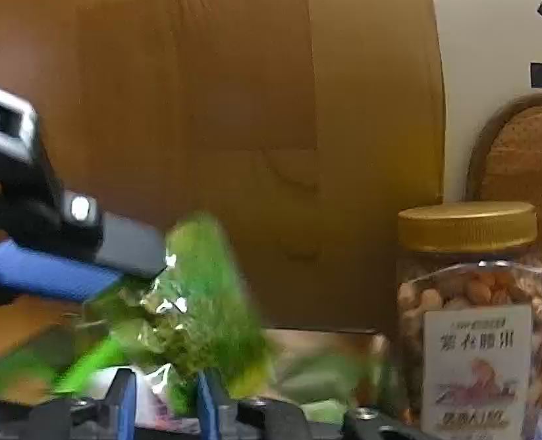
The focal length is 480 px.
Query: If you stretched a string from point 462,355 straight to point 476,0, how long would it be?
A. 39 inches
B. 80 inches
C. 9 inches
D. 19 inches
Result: C
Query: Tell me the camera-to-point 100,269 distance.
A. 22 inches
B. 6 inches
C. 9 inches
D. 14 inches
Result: B
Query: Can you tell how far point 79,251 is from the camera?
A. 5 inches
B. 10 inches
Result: A
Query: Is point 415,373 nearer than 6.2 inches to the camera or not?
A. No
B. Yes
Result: A
